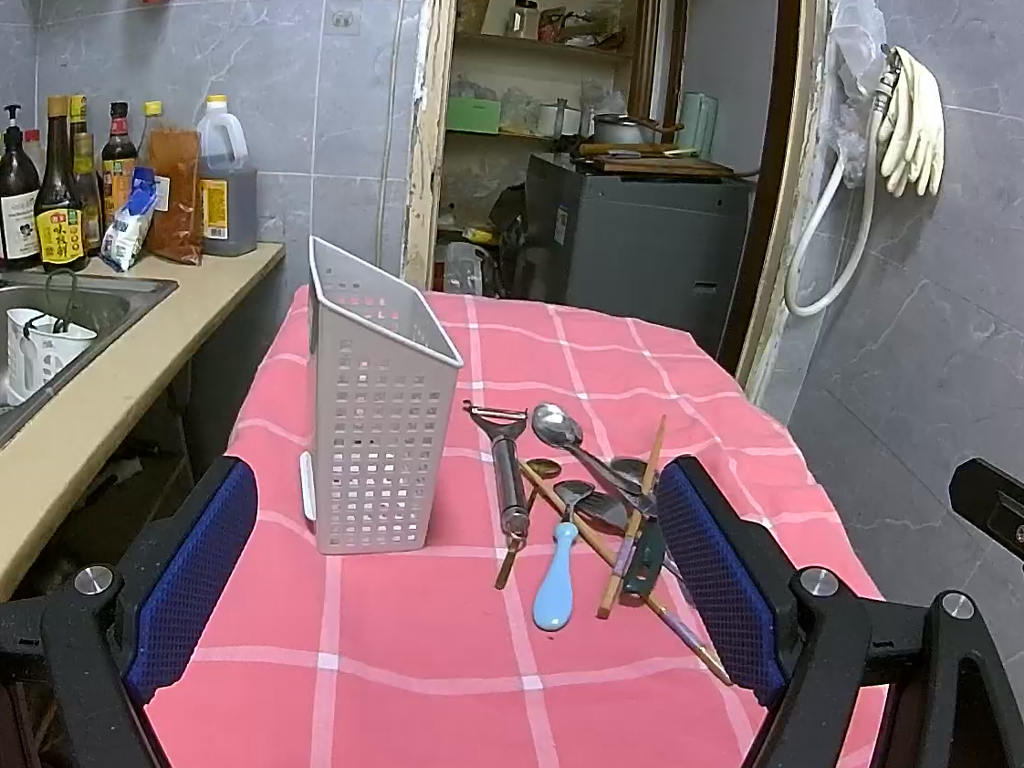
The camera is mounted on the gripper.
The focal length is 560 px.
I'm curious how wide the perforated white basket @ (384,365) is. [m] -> 0.070 meters.
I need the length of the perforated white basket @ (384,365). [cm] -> 18.1 centimeters.
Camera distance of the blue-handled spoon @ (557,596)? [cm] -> 29.4 centimeters.
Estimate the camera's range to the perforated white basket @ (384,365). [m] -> 0.273 meters.
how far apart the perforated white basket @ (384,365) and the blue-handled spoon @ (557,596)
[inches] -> 6.7 inches.
